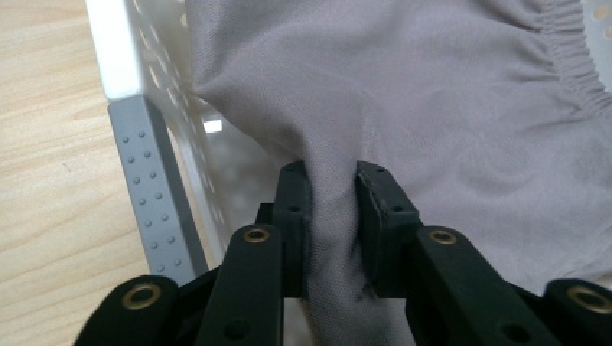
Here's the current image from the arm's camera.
Compute the depth of the grey garment @ (404, 92) in camera coordinates. Give it in centimeters. Answer in a sentence.
As far as I can tell, the grey garment @ (404, 92) is 15.4 centimetres from the camera.
Estimate the camera's range to the spot at (150, 289). Give it in centimeters. Answer in a sentence.
Relative to the camera, the spot at (150, 289) sits at a depth of 6.0 centimetres.
Let me know the depth of the spot at (562, 191). Give it in centimeters. Answer in a sentence.
The spot at (562, 191) is at a depth of 14.9 centimetres.
